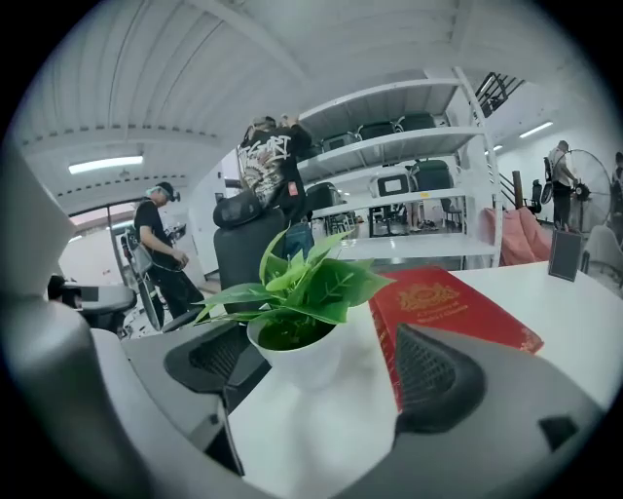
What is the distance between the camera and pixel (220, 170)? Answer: Around 3783 mm.
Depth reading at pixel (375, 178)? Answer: Around 1070 mm.
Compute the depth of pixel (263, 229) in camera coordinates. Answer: Around 619 mm.
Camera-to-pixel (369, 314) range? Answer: Around 276 mm.
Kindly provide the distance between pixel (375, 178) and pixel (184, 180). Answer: Around 4478 mm.
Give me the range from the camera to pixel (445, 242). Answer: Around 1109 mm.
